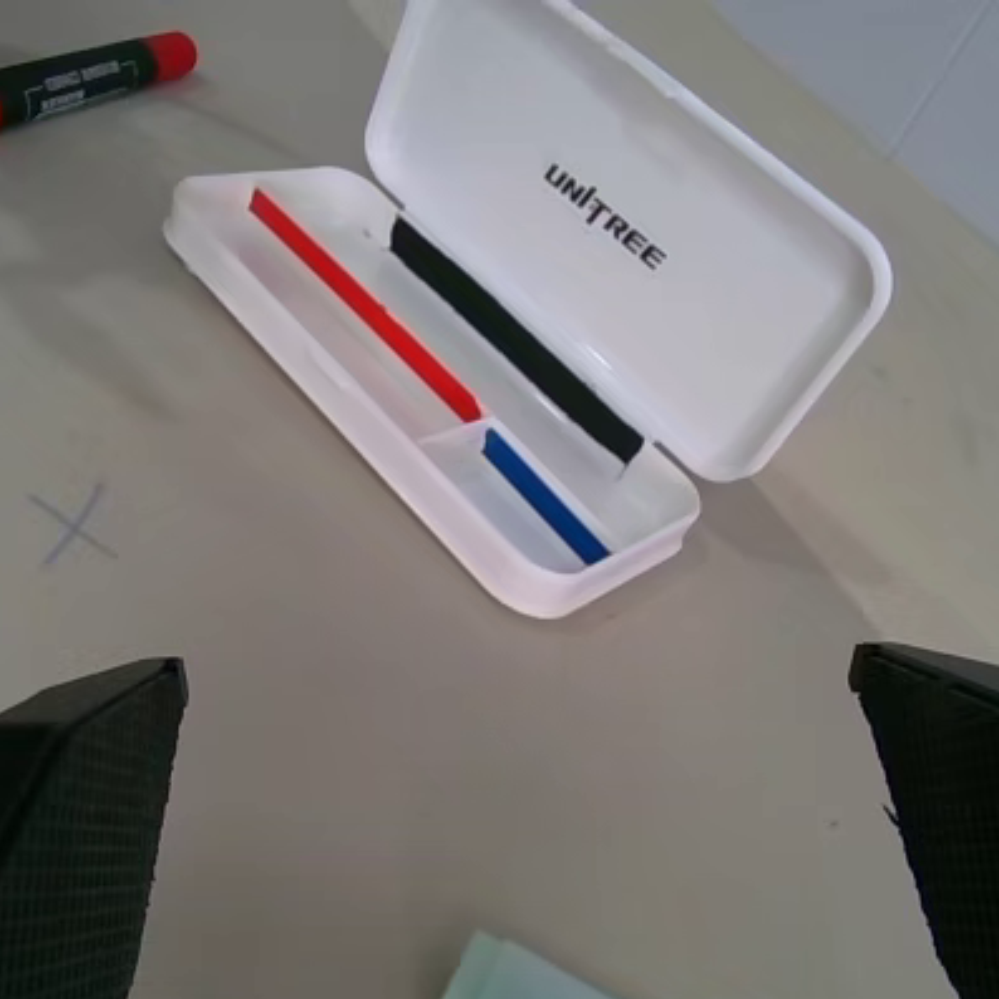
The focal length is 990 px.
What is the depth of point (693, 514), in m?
0.318
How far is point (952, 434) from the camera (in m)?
0.447
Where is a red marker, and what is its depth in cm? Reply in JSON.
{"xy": [54, 86], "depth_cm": 35.6}
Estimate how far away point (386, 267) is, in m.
0.374
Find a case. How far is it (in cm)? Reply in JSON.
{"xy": [675, 265], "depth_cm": 31.4}
